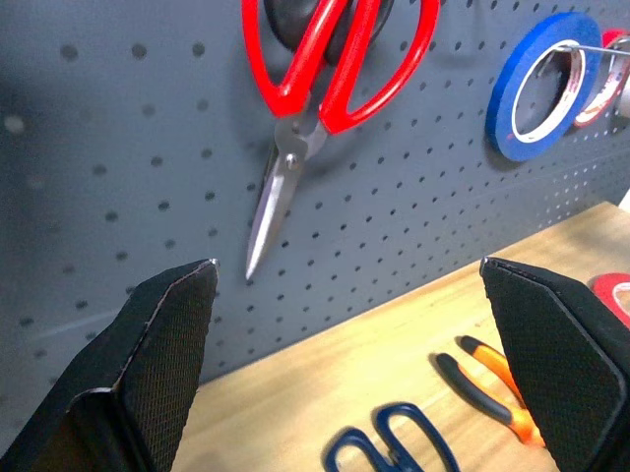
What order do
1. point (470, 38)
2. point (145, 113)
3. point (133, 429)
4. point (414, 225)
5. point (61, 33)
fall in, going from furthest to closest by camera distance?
point (414, 225)
point (470, 38)
point (145, 113)
point (61, 33)
point (133, 429)

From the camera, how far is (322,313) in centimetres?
33.4

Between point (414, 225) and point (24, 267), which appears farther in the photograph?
point (414, 225)

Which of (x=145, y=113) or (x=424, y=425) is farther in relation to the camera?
(x=424, y=425)

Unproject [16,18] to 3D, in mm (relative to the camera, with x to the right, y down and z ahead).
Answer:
(-107, -80, 138)

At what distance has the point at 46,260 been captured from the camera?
0.188 metres

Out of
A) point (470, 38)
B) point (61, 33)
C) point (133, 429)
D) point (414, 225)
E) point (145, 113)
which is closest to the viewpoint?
point (133, 429)

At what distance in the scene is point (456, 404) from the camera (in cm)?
30.1

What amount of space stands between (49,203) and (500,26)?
296mm

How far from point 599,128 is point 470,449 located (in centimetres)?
39.3

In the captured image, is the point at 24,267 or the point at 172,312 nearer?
the point at 172,312

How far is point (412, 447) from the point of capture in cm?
27.1

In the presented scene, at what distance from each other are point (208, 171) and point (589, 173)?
0.510 meters

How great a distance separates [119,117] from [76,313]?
0.114 meters

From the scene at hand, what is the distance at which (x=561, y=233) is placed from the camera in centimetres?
50.6

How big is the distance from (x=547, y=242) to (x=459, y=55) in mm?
332

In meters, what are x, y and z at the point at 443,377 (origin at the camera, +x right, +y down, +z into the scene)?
(0.110, 0.117, 0.320)

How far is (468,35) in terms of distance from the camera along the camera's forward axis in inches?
9.88

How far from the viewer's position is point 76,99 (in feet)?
0.521

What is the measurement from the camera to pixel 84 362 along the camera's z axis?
6.2 cm

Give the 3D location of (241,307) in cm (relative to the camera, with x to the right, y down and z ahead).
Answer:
(-5.1, 5.0, 27.9)

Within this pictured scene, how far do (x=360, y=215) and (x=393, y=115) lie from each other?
7.7 centimetres

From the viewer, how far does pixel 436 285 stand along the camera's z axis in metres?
0.409
